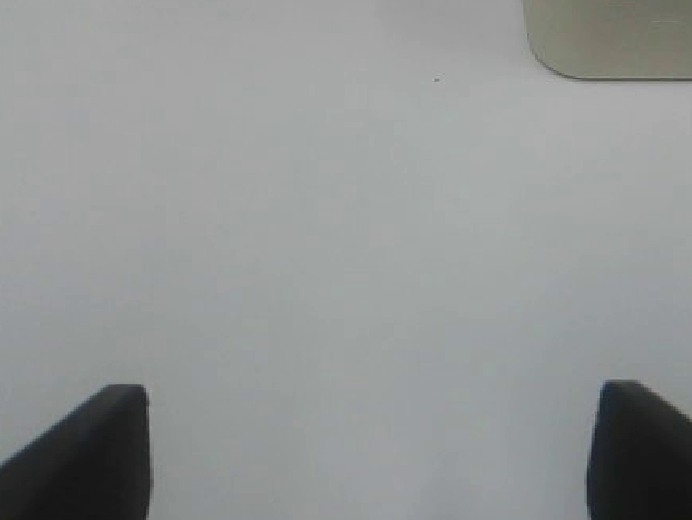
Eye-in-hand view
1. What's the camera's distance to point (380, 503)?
Its depth is about 32.0 centimeters.
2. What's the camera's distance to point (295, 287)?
Its depth is about 37.3 centimeters.
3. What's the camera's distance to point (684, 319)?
Its depth is about 36.2 centimeters.
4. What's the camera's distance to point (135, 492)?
Its depth is about 11.4 centimeters.
